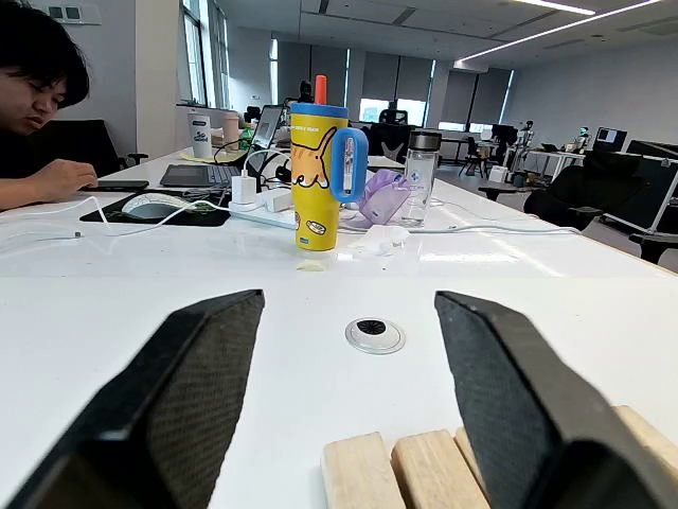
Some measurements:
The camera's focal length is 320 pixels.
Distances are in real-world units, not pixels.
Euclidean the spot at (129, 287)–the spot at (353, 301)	10.0 inches
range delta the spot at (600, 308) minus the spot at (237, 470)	8.7 inches
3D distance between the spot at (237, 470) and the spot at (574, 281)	20.0 inches
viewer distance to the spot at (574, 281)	18.8 inches
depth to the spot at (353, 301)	14.7 inches
